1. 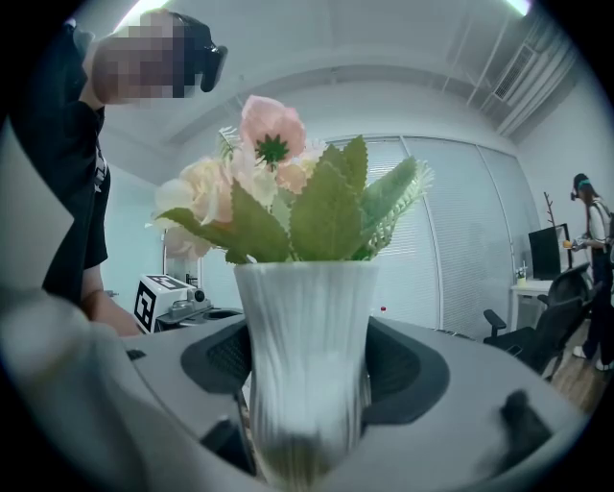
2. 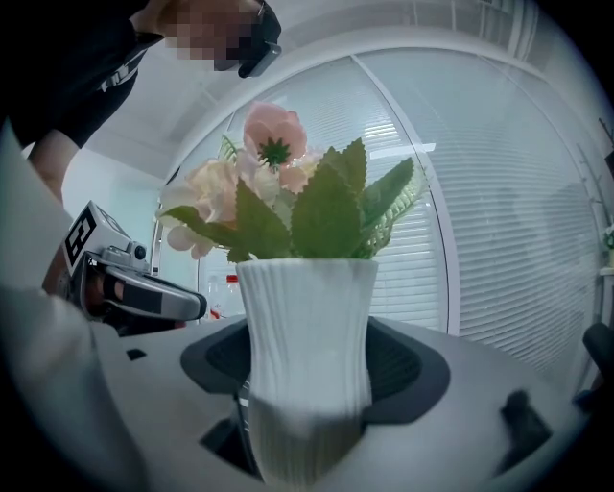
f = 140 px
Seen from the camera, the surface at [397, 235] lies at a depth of 0.376 metres.
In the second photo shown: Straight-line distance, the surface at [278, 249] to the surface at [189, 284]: 1.084 metres.
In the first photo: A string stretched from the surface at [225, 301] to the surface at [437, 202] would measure 2.139 metres.
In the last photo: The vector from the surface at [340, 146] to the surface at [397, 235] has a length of 0.394 metres.
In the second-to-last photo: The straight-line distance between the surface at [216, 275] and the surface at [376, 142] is 2.087 metres.
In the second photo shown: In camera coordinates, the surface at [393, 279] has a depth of 0.367 metres.
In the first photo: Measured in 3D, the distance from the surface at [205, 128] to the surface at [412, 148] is 3.025 metres.
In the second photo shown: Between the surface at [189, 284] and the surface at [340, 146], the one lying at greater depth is the surface at [189, 284].
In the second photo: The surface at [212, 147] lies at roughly 0.997 metres from the camera.
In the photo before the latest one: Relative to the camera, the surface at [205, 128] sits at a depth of 1.756 metres.
